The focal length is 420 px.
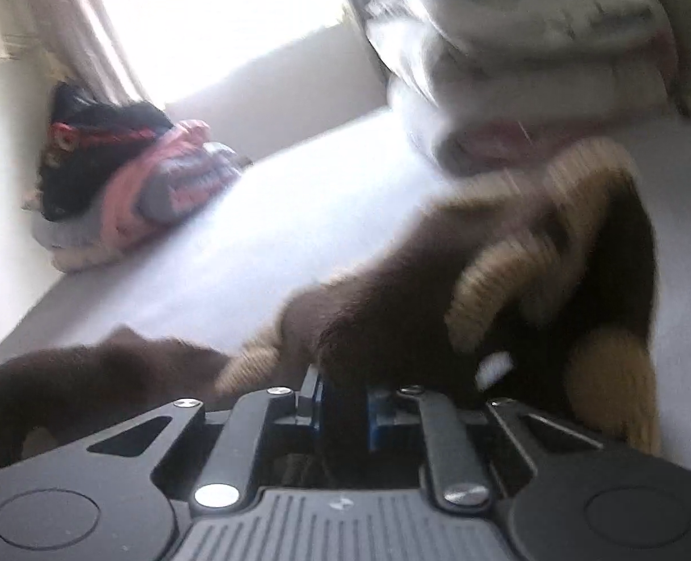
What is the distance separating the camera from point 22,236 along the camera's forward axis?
5.982 ft

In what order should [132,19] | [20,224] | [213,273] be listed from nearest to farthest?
[213,273], [20,224], [132,19]

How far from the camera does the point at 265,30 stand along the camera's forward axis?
2274 millimetres

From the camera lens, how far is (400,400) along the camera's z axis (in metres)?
0.096

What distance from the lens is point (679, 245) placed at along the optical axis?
0.292 metres

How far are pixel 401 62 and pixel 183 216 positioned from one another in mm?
812

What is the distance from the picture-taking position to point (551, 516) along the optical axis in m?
0.050

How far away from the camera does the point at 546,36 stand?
1.552ft

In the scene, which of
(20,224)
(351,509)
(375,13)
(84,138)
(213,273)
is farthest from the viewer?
(20,224)

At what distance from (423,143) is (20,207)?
2.242 metres

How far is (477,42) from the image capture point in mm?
490

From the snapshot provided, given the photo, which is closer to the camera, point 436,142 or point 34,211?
point 436,142

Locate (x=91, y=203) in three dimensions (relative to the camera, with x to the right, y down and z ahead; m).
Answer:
(-0.762, -0.226, 1.088)

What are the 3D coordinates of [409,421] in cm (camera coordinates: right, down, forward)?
(1.4, 3.1, 8.8)

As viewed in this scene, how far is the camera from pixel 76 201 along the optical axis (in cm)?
107.0

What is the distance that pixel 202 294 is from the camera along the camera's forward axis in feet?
2.187

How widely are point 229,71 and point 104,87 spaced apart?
808 millimetres

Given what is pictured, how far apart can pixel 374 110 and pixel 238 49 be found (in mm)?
966

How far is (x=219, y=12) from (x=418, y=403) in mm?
2832

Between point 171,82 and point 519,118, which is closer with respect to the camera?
point 519,118

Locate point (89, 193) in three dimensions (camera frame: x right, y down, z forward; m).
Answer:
(-0.758, -0.256, 1.071)

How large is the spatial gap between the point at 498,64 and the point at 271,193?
26.58 inches

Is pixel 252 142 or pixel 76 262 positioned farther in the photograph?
pixel 252 142
